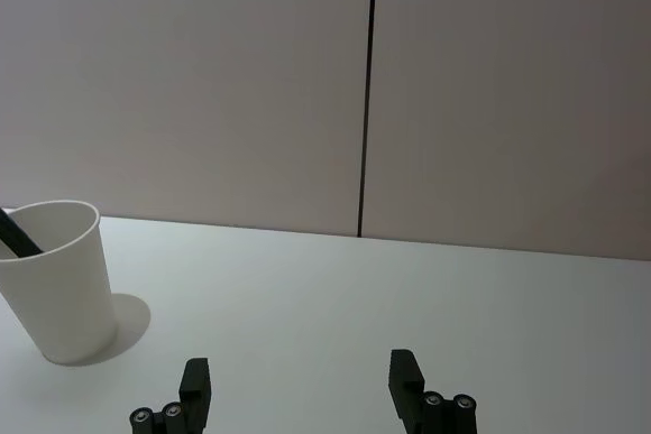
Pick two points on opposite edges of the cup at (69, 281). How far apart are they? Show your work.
Actual size ≈ 12.9 cm
Edge pixels: (18, 210), (111, 339)
Size in pixels = √((111 − 18)² + (339 − 210)²) = 159 px
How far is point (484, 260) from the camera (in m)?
0.467
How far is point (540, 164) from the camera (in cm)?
42.7
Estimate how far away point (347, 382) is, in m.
0.343
